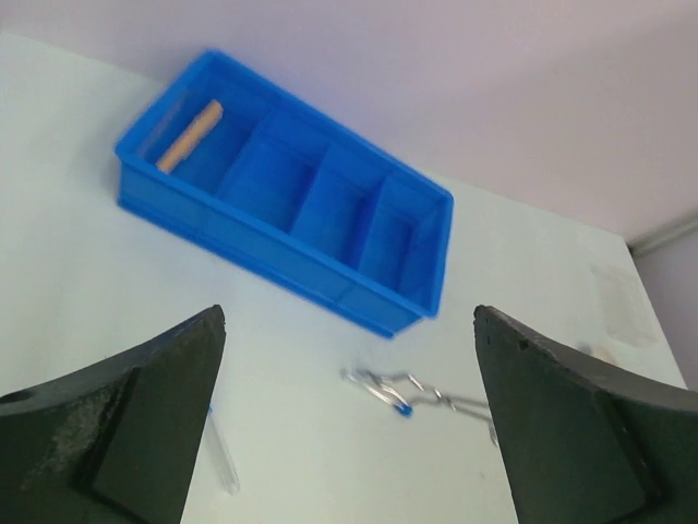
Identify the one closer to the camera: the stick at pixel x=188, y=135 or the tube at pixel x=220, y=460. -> the tube
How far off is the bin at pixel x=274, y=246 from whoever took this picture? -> approximately 41.8 centimeters
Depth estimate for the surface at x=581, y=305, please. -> approximately 73.0 centimeters
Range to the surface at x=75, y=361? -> approximately 35.0 centimeters
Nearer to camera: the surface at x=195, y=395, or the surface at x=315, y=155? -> the surface at x=195, y=395
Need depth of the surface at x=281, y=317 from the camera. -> approximately 45.7 centimeters
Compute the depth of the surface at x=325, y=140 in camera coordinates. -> approximately 53.3 centimeters
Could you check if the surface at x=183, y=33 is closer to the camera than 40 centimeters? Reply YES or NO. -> NO
